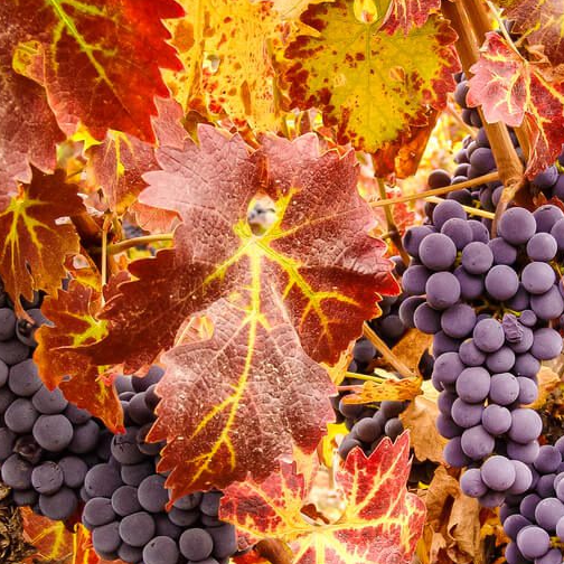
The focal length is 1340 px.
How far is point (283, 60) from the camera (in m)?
0.57
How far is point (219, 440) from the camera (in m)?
0.42
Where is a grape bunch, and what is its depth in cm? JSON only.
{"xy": [15, 392], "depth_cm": 47.1}
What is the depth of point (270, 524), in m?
0.48
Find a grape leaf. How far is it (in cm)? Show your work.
Pixel: (368, 71)
Edges: (281, 57), (453, 86)
Apparent size = √((453 − 281)² + (86 − 57)²) = 174 px
True size ≈ 7.5 cm
Depth = focal length × true size ÷ apparent size = 1340 × 7.5 ÷ 174 = 57.8 cm
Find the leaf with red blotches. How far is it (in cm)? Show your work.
Pixel: (247, 301)
Edges: (204, 486), (284, 140)
Apparent size = √((284 − 204)² + (486 − 140)²) = 355 px
True size ≈ 11.4 cm
Depth = focal length × true size ÷ apparent size = 1340 × 11.4 ÷ 355 = 43.0 cm
